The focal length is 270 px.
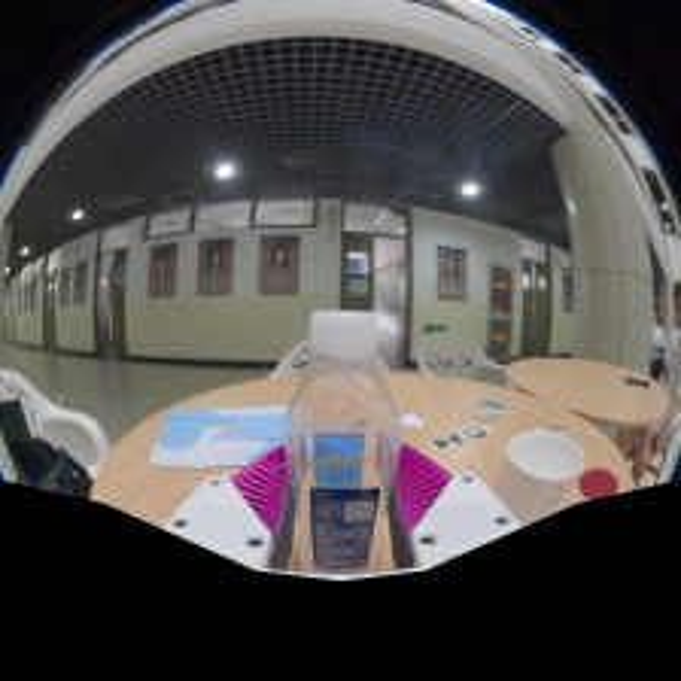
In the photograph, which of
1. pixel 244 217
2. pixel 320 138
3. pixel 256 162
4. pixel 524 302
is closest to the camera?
pixel 320 138

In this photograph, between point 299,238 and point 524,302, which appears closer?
point 299,238

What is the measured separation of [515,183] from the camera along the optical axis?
92.97 inches

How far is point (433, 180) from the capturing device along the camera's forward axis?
9.267 ft

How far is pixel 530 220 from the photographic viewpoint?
3.450 m

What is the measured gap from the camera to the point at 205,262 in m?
3.711

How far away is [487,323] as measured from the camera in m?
4.406

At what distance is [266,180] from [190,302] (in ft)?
7.339

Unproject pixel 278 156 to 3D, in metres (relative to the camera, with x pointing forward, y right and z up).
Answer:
(2.309, -0.677, 1.972)

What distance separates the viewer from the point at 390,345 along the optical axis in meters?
4.391

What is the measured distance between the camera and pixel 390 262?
419.5cm

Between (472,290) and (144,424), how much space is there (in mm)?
4852

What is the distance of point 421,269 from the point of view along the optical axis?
4.131 m

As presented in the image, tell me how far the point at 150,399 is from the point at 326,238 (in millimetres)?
3316

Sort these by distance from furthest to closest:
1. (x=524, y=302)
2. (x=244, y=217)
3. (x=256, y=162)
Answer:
1. (x=524, y=302)
2. (x=244, y=217)
3. (x=256, y=162)

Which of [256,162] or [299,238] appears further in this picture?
[299,238]

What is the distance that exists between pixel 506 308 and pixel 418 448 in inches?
201.48

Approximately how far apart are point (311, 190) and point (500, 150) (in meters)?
2.561

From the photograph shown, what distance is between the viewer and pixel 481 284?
4270 mm

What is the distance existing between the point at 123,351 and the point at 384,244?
5134 mm

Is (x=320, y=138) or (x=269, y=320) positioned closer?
(x=320, y=138)

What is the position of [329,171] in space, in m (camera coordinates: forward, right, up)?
(2.772, -0.135, 2.038)

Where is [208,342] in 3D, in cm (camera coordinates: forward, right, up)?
(389.9, -212.7, -3.9)
